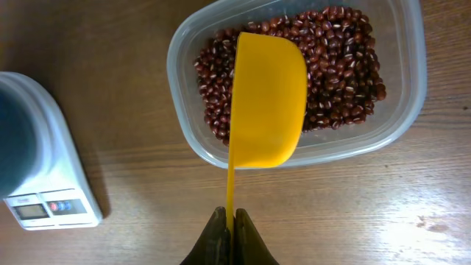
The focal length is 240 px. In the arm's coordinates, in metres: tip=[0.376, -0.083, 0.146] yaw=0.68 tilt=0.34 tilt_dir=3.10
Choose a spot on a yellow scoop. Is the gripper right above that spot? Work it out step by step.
Yellow scoop: at (270, 73)
Spot straight below the gripper: (273, 135)
Gap right in the picture: about 0.010 m
Gap up in the picture: about 0.057 m
Picture right, in the arm's axes = (cos(yaw), sin(yaw)) = (cos(0.68), sin(0.68)) = (0.778, 0.629)
Picture up, in the arm's axes = (-sin(yaw), cos(yaw)) = (-0.629, 0.778)
Move = gap right * picture right + gap up * picture up = 0.010 * (0.778, 0.629) + 0.057 * (-0.629, 0.778) = (-0.028, 0.051) m
Goal = tip + move = (0.376, -0.083) + (-0.028, 0.051) = (0.348, -0.032) m
Distance to move = sqrt((-0.028)^2 + 0.051^2) = 0.058 m
Lined up (within 0.02 m)? 0.058 >= 0.02, so no
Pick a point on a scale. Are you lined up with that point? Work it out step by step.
Scale: at (51, 202)
Spot straight below the gripper: (273, 135)
Gap right in the picture: about -0.298 m
Gap up in the picture: about -0.110 m
Picture right, in the arm's axes = (cos(yaw), sin(yaw)) = (cos(0.68), sin(0.68)) = (0.778, 0.629)
Picture up, in the arm's axes = (-sin(yaw), cos(yaw)) = (-0.629, 0.778)
Move = gap right * picture right + gap up * picture up = -0.298 * (0.778, 0.629) + (-0.110) * (-0.629, 0.778) = (-0.163, -0.273) m
Goal = tip + move = (0.376, -0.083) + (-0.163, -0.273) = (0.213, -0.356) m
Distance to move = sqrt((-0.163)^2 + (-0.273)^2) = 0.318 m
Lined up (within 0.02 m)? 0.318 >= 0.02, so no
